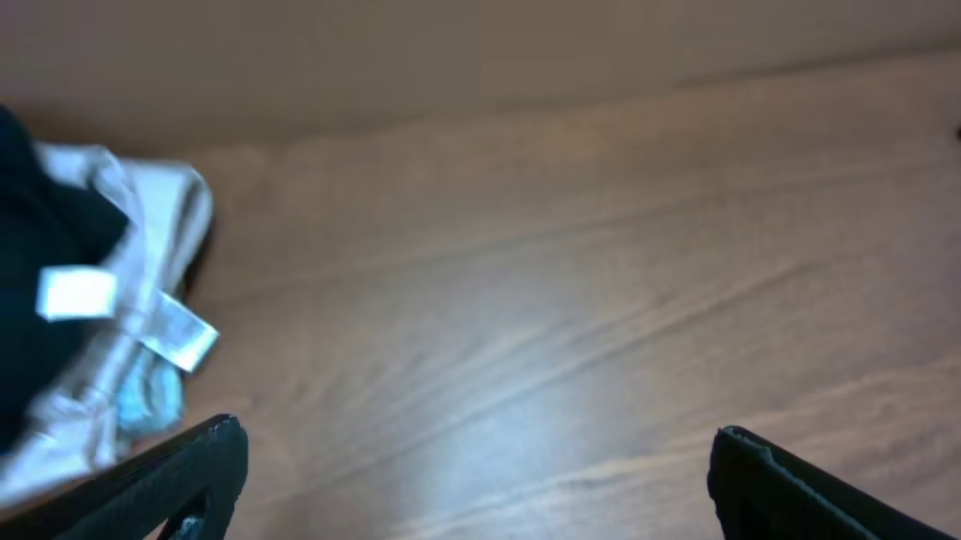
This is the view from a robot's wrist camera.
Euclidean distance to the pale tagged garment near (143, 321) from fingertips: 329 millimetres.
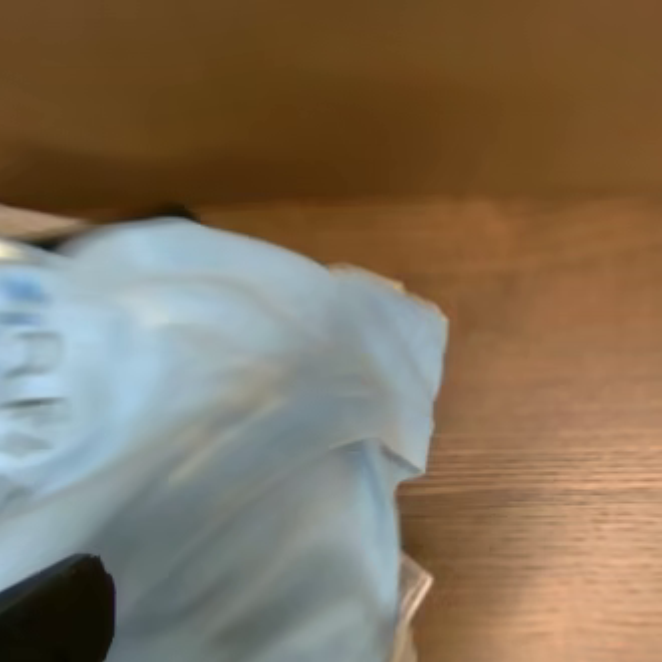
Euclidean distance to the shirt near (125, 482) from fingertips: 110 millimetres.
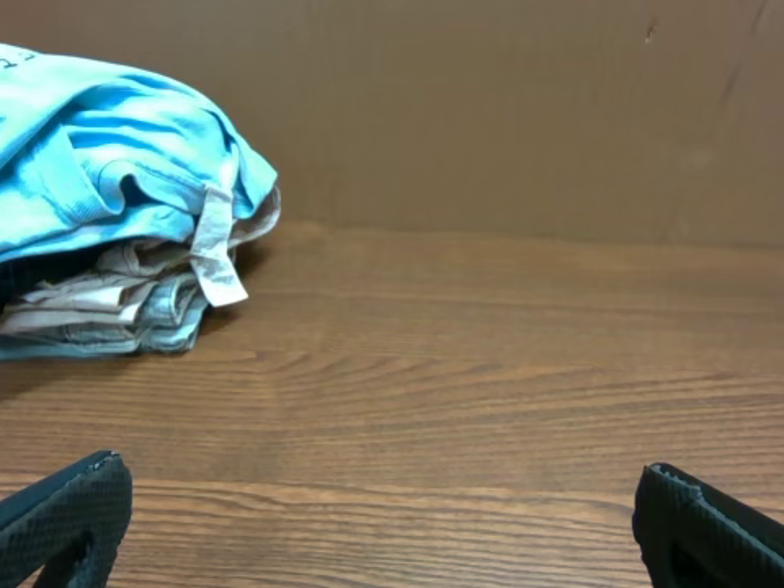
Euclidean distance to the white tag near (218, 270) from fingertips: 358 millimetres.
